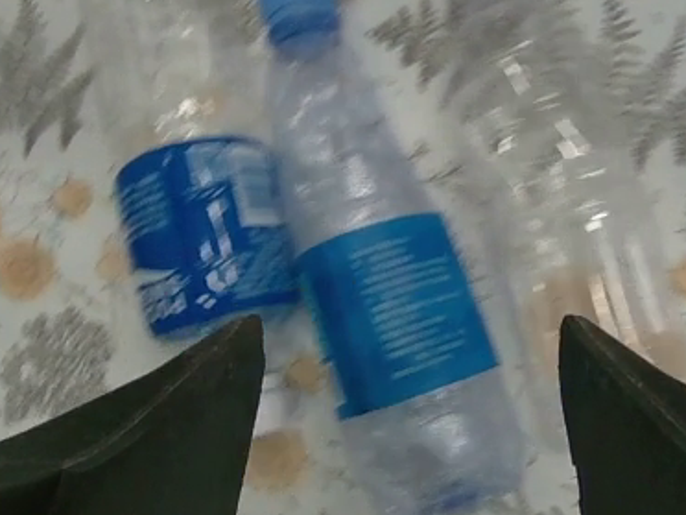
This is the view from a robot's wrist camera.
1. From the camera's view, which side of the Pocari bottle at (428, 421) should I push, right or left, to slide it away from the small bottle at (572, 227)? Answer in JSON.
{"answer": "right"}
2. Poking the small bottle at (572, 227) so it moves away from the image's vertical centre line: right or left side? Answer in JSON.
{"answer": "left"}
